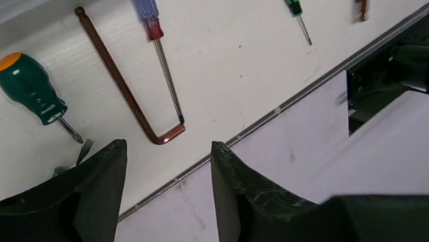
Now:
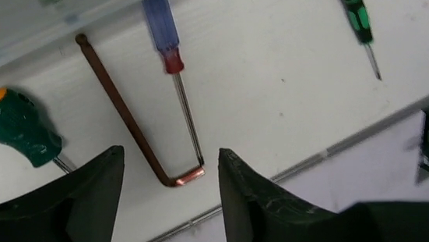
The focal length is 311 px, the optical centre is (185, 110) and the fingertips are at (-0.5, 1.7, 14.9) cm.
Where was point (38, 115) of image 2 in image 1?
[48, 77]
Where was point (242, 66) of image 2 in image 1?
[208, 35]
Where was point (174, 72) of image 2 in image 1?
[156, 38]
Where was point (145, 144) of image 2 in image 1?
[136, 106]
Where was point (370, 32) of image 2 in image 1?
[299, 5]
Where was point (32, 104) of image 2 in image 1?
[42, 67]
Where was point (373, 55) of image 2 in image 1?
[304, 24]
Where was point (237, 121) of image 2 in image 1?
[207, 82]
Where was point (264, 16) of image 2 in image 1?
out of view
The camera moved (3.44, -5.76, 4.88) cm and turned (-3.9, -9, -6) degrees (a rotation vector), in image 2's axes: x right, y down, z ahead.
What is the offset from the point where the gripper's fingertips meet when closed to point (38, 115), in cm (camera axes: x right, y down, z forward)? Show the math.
Same point in image 1: (48, 77)
Lens distortion: small
With the camera's turn undone = (48, 77) rotated by (3.9, 9, 6) degrees = (107, 47)
Disparity in x = 107 - 38 = 69 px
Pixels from centre = 107 - 185 = -78 px
Depth = (focal length * move right - pixels from centre * move ahead) / disparity = (311 * 3.44 - (-78) * 4.88) / 69 = (1069.84 - (-380.64)) / 69 = 1450.48 / 69 = 21.0 cm
Right of the camera: about -10.1 cm
Down from the camera: about 0.4 cm
Offset = (right, down, depth) - fingertips = (-10.1, 0.4, 21.0) - (-0.5, 1.7, 14.9) = (-9.6, -1.3, 6.1) cm
Between the fingers? no
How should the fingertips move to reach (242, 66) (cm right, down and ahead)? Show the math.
Same point in image 1: (208, 35)
Lens distortion: small
With the camera's turn undone = (208, 35) rotated by (3.9, 9, 6) degrees = (268, 15)
Disparity in y = 15 - 66 = -51 px
Pixels from centre = 15 - 110 = -95 px
Depth = (focal length * move down - pixels from centre * move ahead) / disparity = (311 * (-5.76) - (-95) * 4.88) / (-51) = (-1791.36 - (-463.6)) / (-51) = -1327.76 / (-51) = 26.0 cm
Right of the camera = (x - centre x) * depth / focal length = (242 - 185) * 26.0 / 311 = 4.8 cm
Down from the camera = (y - centre y) * depth / focal length = (66 - 110) * 26.0 / 311 = -3.7 cm
Offset = (right, down, depth) - fingertips = (4.8, -3.7, 26.0) - (-0.5, 1.7, 14.9) = (5.3, -5.4, 11.1) cm
Between the fingers? no
